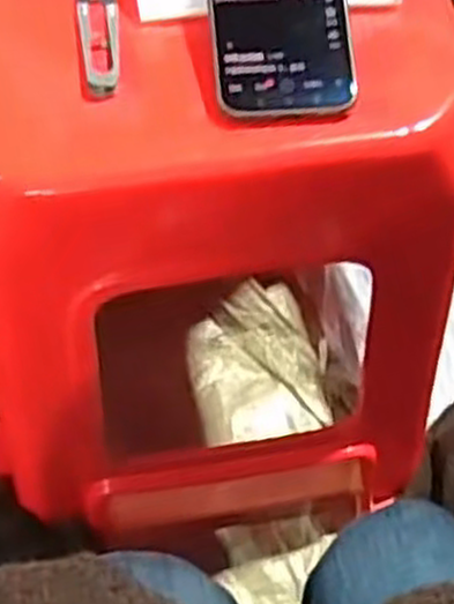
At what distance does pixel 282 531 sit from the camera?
87.3cm

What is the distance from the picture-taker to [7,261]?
1.748 feet

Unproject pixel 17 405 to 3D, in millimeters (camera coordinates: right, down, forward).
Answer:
(-151, 75, 660)

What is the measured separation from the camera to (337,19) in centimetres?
51.3

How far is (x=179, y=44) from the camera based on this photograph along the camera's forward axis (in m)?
0.533

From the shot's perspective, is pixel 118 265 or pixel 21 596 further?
pixel 118 265

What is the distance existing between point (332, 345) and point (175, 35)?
0.490m

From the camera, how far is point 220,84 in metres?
0.498

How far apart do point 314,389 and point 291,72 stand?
0.501m

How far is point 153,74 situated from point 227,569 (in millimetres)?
510

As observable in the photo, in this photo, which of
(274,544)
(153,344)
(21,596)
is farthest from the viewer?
(153,344)

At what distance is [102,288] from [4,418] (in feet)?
0.618

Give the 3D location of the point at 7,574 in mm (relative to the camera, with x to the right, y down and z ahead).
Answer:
(-110, 136, 452)

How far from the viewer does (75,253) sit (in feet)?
1.774

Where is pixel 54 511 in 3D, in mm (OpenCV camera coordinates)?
(-146, 177, 769)

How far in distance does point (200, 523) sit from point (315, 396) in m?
0.185

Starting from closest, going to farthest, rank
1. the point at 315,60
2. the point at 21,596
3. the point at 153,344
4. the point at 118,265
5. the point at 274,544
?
the point at 21,596 → the point at 315,60 → the point at 118,265 → the point at 274,544 → the point at 153,344

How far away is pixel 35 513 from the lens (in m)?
0.772

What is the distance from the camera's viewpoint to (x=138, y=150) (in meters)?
0.525

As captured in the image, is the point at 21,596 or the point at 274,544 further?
the point at 274,544

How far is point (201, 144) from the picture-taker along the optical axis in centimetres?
52.9

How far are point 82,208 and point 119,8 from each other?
11.9 centimetres
